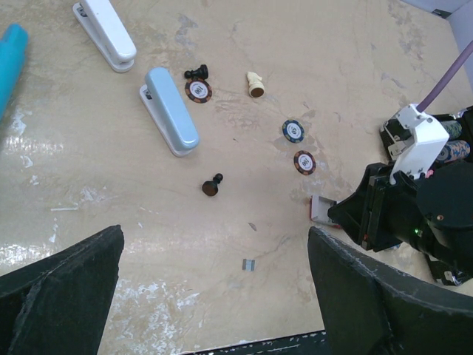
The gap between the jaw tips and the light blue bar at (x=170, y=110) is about 26 cm.
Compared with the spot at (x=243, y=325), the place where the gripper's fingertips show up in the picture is higher.
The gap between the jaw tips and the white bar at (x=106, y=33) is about 33 cm.
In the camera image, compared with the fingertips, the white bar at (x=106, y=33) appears higher.
